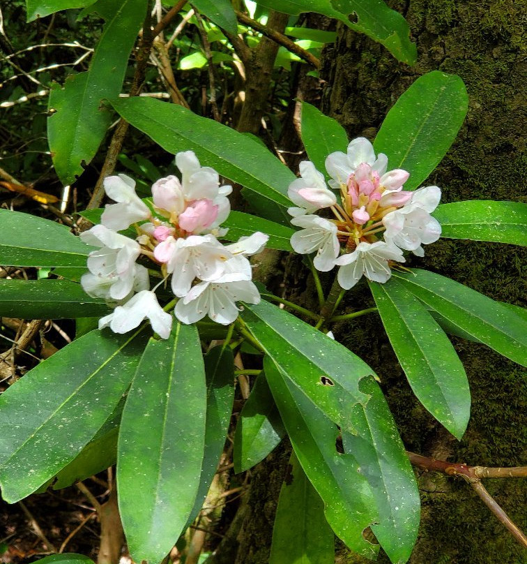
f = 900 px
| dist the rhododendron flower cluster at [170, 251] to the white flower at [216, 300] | 1.5 inches |
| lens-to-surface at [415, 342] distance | 18.5 inches |
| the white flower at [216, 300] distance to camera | 18.1 inches |
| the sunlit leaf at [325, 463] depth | 18.2 inches |
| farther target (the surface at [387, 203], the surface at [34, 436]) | the surface at [387, 203] |
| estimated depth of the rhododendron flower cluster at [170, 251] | 17.3 inches |
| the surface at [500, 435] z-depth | 22.6 inches |
